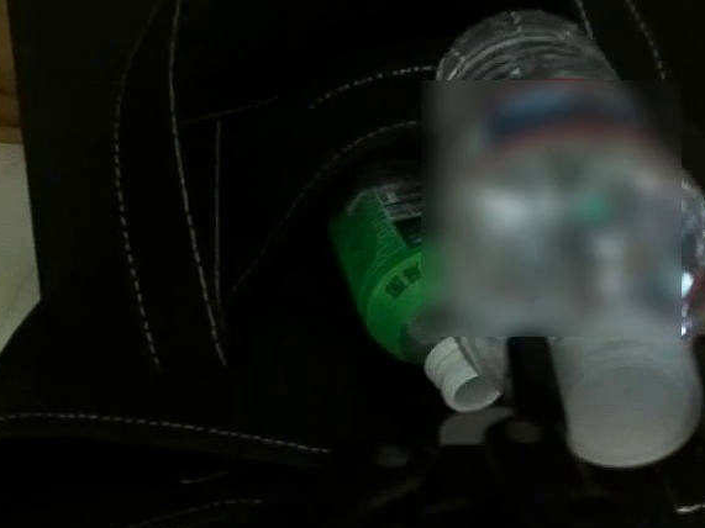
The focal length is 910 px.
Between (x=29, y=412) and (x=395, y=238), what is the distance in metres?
0.164

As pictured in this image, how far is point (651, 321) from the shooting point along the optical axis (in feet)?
0.526

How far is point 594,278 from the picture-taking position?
0.168m

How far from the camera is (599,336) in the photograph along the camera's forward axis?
0.157 meters

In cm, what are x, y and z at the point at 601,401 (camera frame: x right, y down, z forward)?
(4.3, 2.3, 15.0)

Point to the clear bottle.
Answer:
(563, 222)

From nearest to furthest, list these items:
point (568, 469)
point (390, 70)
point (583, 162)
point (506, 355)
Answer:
point (568, 469), point (506, 355), point (583, 162), point (390, 70)

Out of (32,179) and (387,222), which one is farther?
(32,179)

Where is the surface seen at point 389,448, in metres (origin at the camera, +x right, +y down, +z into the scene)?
(0.005, 0.025, 0.120)

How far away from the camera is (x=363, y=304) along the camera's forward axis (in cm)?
40.4

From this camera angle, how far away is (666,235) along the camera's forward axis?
0.570 ft

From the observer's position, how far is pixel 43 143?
62.6cm

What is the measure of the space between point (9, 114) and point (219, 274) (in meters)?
0.724

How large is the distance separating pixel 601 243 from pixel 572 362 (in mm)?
28

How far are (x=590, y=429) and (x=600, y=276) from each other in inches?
1.23

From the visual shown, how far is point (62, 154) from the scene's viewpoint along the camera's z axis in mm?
631

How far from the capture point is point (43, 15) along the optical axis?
583 millimetres

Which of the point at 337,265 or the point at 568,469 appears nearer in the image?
the point at 568,469
